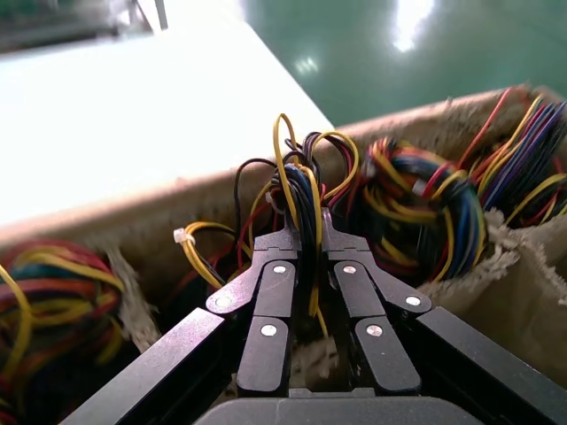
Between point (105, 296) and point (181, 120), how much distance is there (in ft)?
1.579

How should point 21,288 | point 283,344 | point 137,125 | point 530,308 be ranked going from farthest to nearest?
point 137,125 → point 530,308 → point 21,288 → point 283,344

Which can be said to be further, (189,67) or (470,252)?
(189,67)

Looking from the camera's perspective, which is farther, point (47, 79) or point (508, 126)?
point (47, 79)

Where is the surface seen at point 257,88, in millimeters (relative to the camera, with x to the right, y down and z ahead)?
(-45, -214, 667)

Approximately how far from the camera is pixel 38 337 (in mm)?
154

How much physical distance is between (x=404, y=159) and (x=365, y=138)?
41mm

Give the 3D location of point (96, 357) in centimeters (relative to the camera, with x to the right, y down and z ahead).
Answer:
(-8.5, 6.5, 17.2)

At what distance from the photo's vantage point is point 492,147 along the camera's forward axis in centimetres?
24.5

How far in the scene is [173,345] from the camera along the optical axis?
0.278ft

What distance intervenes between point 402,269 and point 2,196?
513mm

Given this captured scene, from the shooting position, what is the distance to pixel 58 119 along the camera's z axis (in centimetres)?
58.6

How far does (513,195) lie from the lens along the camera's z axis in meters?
0.230

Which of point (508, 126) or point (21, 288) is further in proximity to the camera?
point (508, 126)

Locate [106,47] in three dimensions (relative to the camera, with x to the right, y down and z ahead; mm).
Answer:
(-329, -308, 717)

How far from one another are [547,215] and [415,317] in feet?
0.579

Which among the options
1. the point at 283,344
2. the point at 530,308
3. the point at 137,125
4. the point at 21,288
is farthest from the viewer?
the point at 137,125

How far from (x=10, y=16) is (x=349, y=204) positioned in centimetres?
164.2

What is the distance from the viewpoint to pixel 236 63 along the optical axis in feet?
2.329

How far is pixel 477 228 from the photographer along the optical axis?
18.1 centimetres

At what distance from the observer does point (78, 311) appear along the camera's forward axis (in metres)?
0.159

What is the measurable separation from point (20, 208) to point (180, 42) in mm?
432

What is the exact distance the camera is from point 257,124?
60.8cm
